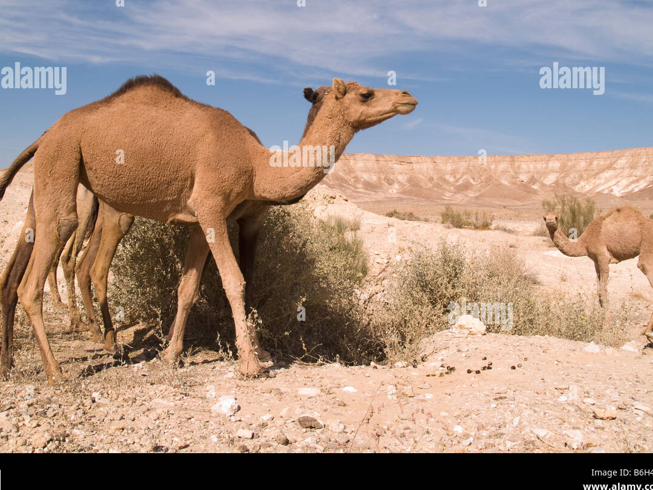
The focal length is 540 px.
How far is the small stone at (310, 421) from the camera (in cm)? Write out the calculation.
Edges: (297, 421), (322, 423)
True size: about 18.9 cm
Apparent size = sqrt((322 - 297)^2 + (423 - 421)^2) = 25 px
Depth = focal length * true size / apparent size = 540 * 18.9 / 25 = 408.2 cm
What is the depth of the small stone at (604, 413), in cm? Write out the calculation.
Edges: (592, 413), (617, 414)
True size: about 18.9 cm
Apparent size = sqrt((617 - 592)^2 + (414 - 413)^2) = 25 px
Depth = focal length * true size / apparent size = 540 * 18.9 / 25 = 408.2 cm
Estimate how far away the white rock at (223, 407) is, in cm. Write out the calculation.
Edges: (211, 408), (239, 408)
True size: about 22.4 cm
Apparent size = 239 - 211 = 28 px
Depth = focal length * true size / apparent size = 540 * 22.4 / 28 = 432.0 cm
